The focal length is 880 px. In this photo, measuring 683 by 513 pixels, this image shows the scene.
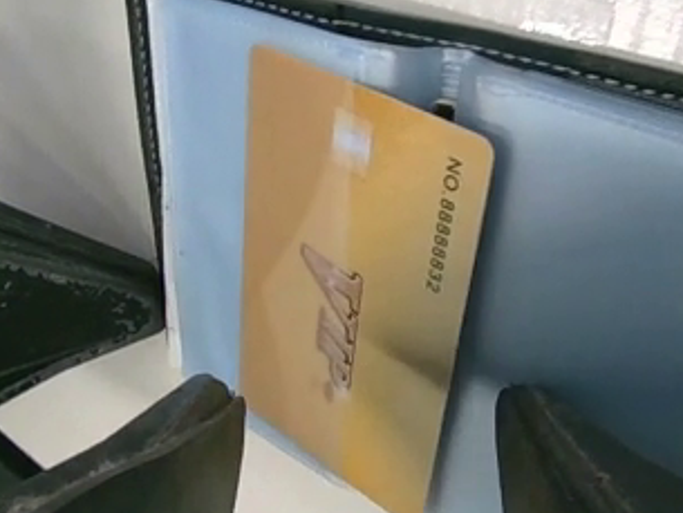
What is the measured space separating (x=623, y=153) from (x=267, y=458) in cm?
13.4

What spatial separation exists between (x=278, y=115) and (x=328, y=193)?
0.017 m

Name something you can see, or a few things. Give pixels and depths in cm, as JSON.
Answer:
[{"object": "black stitched card holder", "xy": [657, 281], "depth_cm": 12.4}, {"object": "glossy tan-gold card", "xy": [357, 303], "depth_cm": 16.3}]

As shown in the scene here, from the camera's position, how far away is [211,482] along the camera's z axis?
12.5cm

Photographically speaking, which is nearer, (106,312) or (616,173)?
(616,173)

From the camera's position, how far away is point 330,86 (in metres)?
0.149

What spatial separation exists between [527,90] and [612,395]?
49 mm

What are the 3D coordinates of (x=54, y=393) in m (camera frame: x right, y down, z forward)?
(-0.095, 0.045, 0.294)

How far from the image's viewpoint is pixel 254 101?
0.164 meters

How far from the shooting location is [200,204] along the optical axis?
0.612ft

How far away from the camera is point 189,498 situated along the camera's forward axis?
11.0cm

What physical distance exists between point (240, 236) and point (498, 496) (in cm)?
7.2

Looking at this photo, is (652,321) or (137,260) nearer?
(652,321)

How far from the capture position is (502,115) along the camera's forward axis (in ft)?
0.434

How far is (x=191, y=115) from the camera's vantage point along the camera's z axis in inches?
7.02

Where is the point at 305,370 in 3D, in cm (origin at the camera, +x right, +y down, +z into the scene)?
(-0.7, 2.3, 18.0)

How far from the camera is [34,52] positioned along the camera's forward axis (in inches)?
9.00

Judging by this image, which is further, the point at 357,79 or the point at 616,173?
the point at 357,79
